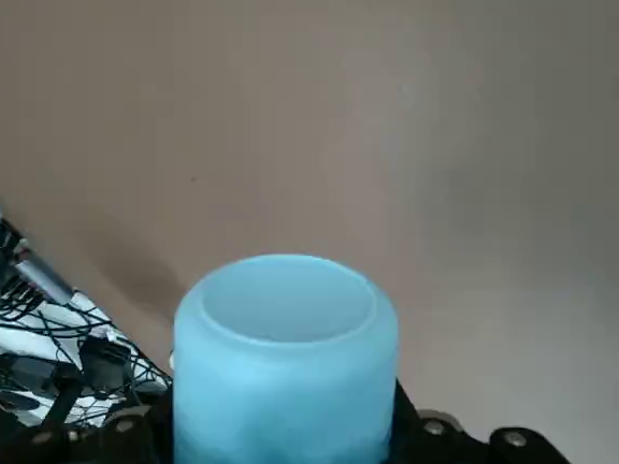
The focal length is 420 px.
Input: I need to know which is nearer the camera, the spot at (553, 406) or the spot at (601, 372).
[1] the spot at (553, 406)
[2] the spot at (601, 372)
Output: [2]
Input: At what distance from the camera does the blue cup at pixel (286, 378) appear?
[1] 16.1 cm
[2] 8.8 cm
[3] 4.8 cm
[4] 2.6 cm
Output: [2]
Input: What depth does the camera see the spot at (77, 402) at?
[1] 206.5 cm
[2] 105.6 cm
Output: [2]
